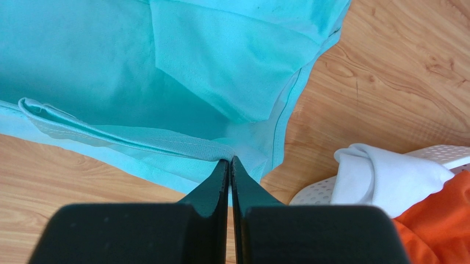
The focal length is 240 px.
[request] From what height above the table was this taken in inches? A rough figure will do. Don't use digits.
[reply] ten inches
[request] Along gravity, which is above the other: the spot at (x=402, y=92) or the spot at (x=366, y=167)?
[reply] the spot at (x=366, y=167)
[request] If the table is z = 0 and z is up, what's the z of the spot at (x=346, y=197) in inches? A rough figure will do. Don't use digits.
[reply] four inches
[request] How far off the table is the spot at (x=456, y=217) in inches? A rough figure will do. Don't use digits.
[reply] four inches
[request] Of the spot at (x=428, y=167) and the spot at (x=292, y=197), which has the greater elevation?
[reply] the spot at (x=428, y=167)
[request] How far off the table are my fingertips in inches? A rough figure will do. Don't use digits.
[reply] five inches
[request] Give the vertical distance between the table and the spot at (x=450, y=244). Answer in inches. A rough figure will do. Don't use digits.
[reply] four inches
